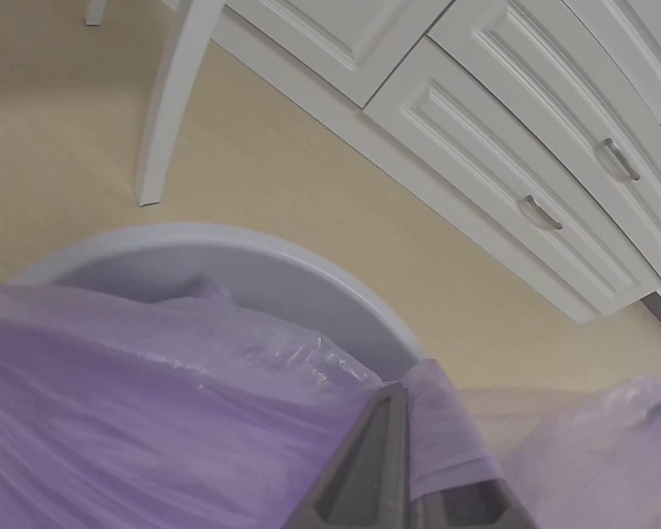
### Which one's further back, the spot at pixel column 591, row 315 or the spot at pixel column 144, row 152?
the spot at pixel column 591, row 315

### Which one's further back, the spot at pixel column 178, row 32 or the spot at pixel column 398, row 340?
the spot at pixel column 178, row 32

### Which one's further back, the spot at pixel column 95, row 246 or the spot at pixel column 645, row 101?
the spot at pixel column 645, row 101

### Estimate how far from the lens the spot at pixel column 212, row 47 is. Spell it out.
fifty-nine centimetres

